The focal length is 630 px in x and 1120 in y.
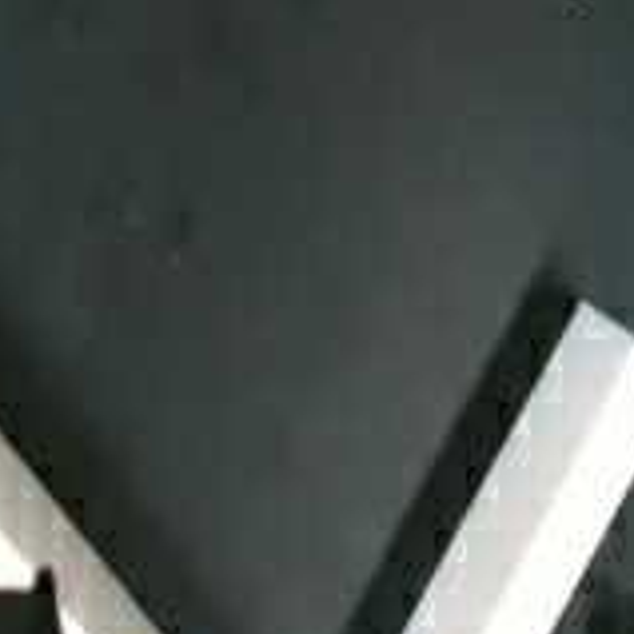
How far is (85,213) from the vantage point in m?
0.192

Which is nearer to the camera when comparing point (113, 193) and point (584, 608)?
point (113, 193)

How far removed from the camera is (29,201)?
187 mm

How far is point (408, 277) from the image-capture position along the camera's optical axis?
8.75 inches

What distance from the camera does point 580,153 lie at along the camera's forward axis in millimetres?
232

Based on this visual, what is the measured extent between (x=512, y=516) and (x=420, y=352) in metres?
0.045

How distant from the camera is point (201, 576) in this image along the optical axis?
8.59 inches

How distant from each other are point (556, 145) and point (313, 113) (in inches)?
3.53

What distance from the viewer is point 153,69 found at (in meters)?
0.191

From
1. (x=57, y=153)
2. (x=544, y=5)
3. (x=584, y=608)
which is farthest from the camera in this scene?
(x=584, y=608)

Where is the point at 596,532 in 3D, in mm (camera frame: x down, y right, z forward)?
(41, 94, 221)

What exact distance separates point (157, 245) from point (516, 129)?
12.6cm

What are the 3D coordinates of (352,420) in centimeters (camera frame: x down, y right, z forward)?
(2.1, 1.3, 22.5)

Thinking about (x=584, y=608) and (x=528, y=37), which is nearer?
(x=528, y=37)

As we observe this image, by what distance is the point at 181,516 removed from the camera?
213 mm

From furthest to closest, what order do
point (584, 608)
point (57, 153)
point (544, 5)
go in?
1. point (584, 608)
2. point (544, 5)
3. point (57, 153)

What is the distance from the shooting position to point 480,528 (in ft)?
0.771

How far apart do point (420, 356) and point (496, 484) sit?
0.133 feet

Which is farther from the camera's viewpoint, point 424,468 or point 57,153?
point 424,468

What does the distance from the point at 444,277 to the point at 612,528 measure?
0.320 ft

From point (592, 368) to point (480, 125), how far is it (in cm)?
6.1

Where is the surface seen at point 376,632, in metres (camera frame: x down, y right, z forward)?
(0.067, 0.022, 0.239)

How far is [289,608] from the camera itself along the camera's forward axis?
228 millimetres
